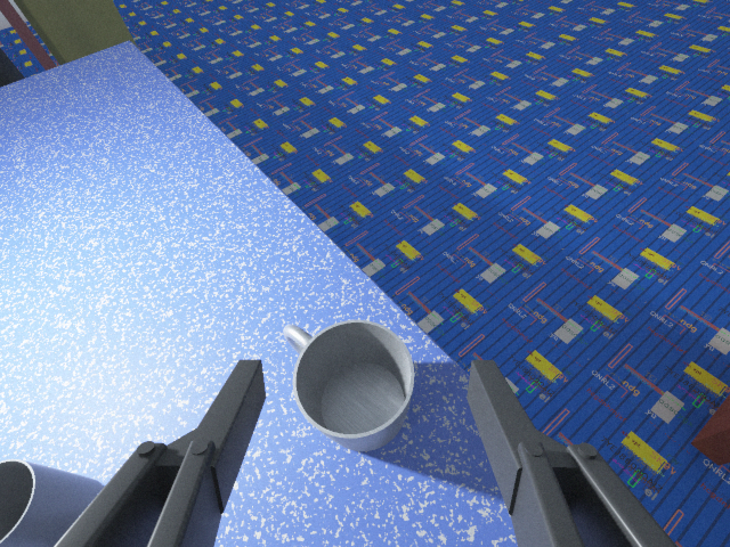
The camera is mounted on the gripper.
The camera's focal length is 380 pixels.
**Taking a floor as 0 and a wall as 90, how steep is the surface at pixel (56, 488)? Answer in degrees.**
approximately 89°

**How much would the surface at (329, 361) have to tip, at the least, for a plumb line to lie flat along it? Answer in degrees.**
approximately 5°

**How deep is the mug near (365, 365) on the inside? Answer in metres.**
approximately 0.057 m

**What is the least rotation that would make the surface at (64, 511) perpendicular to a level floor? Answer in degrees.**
approximately 1°

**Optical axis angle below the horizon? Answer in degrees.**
approximately 53°

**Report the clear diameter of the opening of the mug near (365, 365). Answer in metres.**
approximately 0.072 m

